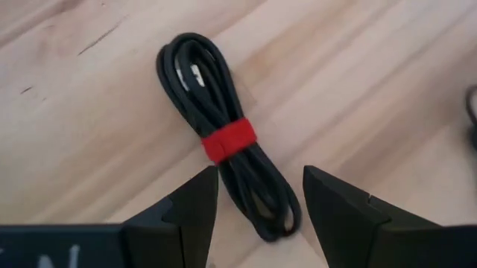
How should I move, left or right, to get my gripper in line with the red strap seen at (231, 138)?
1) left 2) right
1
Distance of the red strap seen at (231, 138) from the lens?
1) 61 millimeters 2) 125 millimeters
2
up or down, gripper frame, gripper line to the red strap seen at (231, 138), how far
11 millimeters up.
